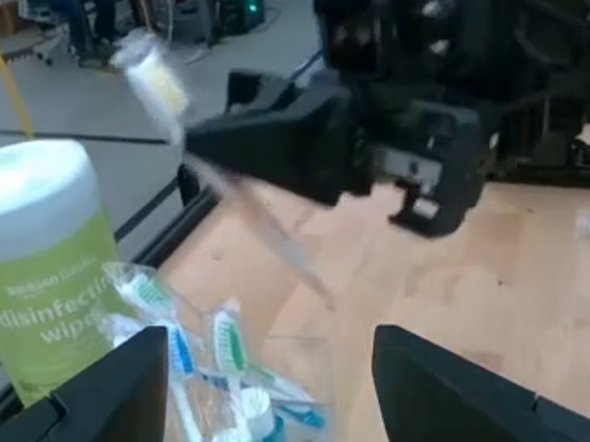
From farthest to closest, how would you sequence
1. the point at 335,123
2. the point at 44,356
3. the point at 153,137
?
the point at 153,137 → the point at 44,356 → the point at 335,123

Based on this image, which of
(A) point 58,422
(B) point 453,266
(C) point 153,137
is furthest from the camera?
(C) point 153,137

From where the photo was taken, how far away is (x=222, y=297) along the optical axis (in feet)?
1.81

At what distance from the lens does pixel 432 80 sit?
1.049 feet

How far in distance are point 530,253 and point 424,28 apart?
0.34 m

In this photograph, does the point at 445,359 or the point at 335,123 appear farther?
the point at 335,123

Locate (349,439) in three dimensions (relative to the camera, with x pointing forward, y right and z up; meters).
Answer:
(0.400, 0.037, -0.155)

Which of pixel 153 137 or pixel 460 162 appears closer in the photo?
pixel 460 162

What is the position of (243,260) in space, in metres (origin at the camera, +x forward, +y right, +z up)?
(0.601, -0.057, -0.043)

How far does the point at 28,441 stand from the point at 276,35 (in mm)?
5020

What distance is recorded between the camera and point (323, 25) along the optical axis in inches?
12.26

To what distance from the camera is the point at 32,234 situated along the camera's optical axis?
30.9 cm

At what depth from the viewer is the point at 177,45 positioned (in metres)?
5.00

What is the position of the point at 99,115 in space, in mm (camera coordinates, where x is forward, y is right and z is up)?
(3758, -1349, 731)

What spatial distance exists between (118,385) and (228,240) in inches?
22.45

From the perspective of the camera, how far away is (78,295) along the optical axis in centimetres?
34.1

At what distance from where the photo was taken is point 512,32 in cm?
33.9

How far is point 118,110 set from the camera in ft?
12.41

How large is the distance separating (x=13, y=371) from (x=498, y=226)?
48.5 centimetres

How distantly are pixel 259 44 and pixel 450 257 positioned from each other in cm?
438.9

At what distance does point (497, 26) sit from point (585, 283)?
288mm

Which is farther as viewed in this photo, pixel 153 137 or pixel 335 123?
pixel 153 137

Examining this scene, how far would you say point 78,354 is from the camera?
356 millimetres
